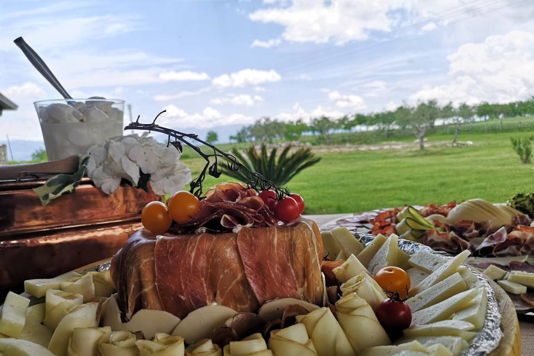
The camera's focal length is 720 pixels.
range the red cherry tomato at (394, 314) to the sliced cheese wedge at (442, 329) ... 0.047 m
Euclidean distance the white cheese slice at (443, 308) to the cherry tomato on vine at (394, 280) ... 0.098 m
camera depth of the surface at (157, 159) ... 0.713 m
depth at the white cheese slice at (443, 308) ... 0.543 m
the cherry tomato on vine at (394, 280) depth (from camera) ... 0.639 m
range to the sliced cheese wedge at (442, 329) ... 0.507 m
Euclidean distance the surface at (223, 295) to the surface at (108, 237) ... 0.171 m
